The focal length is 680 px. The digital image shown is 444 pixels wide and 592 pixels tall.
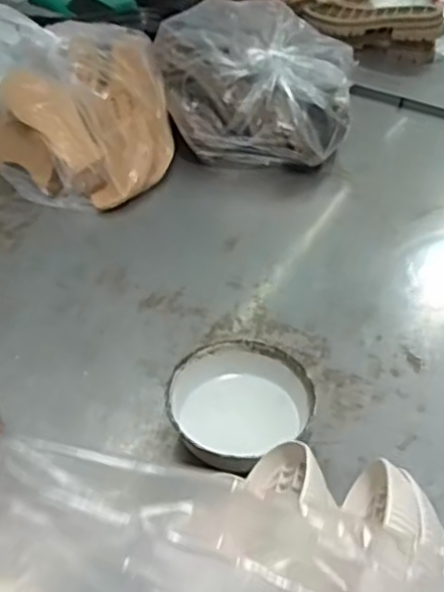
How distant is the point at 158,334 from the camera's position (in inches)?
33.05

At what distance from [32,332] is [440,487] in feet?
1.656

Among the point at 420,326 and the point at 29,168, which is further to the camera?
the point at 29,168

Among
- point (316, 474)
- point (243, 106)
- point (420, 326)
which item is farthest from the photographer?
point (243, 106)

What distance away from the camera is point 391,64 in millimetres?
1288

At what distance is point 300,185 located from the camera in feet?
3.486

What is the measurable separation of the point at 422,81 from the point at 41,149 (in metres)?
0.698

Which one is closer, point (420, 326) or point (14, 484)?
point (14, 484)

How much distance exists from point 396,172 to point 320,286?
0.964 ft

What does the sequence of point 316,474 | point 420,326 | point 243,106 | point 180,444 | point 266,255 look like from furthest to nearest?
point 243,106, point 266,255, point 420,326, point 180,444, point 316,474

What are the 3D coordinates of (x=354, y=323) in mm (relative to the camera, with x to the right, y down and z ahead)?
(164, 34, 834)

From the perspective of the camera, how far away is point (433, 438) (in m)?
0.718

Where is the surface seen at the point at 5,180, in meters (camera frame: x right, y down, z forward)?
(-0.329, -0.174, 1.051)

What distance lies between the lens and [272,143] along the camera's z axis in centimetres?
103.7

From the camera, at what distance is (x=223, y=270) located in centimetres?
92.0

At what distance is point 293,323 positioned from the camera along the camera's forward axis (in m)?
0.843

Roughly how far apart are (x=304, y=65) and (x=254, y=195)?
0.680 feet

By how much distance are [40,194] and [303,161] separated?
1.319ft

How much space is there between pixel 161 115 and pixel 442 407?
60.7 centimetres

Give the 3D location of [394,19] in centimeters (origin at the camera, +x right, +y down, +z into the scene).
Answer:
(31.6, -50.5, 126.6)

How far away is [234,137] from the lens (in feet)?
3.476

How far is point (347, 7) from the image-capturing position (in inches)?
52.47

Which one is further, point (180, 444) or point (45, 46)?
point (45, 46)
